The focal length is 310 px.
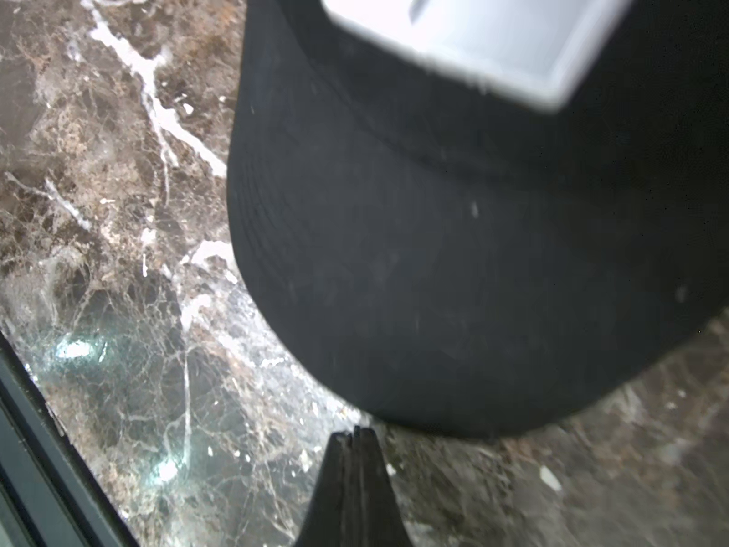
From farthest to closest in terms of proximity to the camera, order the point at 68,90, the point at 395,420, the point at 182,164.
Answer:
the point at 68,90 → the point at 182,164 → the point at 395,420

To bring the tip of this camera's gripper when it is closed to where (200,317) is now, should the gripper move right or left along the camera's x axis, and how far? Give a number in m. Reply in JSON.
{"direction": "left", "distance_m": 0.070}

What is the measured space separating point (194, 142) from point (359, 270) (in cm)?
10.1

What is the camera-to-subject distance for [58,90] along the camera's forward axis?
16.7cm

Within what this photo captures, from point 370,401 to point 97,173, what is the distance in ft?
0.577

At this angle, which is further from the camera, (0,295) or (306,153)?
(0,295)

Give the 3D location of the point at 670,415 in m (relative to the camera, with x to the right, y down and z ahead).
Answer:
(0.087, 0.038, 0.091)

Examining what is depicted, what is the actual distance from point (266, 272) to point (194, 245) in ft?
0.141

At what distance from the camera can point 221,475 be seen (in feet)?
0.414

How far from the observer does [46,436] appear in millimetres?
153

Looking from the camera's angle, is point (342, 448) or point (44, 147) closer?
point (342, 448)

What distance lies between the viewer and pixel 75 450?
14.9 centimetres

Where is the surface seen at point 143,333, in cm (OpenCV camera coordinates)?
(-10.5, 2.7, 14.1)

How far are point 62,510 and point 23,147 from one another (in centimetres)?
18.9

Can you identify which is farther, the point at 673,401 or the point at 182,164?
the point at 182,164

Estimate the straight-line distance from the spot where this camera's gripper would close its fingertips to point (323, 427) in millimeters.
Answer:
25

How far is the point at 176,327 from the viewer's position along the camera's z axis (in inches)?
5.38

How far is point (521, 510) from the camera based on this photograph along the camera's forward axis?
0.324ft

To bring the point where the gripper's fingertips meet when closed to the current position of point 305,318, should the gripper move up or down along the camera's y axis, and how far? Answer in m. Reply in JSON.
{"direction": "up", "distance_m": 0.034}

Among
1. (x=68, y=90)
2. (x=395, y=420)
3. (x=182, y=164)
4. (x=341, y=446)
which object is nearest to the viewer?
(x=341, y=446)

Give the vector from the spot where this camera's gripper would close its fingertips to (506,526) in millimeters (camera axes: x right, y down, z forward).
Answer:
(48, 25, 4)

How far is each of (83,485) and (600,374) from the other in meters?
0.224

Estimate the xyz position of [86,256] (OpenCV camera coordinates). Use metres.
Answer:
(-0.146, -0.008, 0.154)

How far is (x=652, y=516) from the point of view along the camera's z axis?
3.58 inches

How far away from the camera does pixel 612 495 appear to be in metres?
0.093

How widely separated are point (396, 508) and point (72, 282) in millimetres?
190

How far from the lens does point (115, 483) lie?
14.1cm
